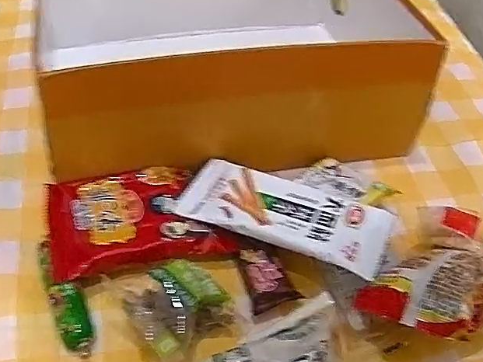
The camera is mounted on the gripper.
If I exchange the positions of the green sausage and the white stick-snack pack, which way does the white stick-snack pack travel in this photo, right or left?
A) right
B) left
B
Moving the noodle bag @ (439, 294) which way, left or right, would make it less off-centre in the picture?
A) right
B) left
B
